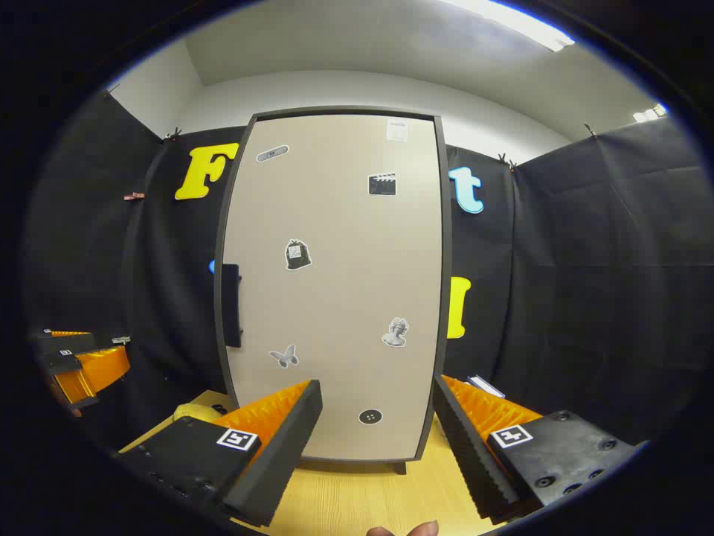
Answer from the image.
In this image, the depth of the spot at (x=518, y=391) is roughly 79.6 centimetres.
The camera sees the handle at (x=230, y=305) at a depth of 33.1 centimetres.
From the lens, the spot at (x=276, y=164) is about 37.0 centimetres away.
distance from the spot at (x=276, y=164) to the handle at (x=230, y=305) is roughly 28.0 centimetres
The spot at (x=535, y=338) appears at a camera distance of 80.5 centimetres.
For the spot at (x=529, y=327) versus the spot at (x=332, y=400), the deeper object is the spot at (x=529, y=327).
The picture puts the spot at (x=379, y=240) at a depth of 35.2 centimetres.
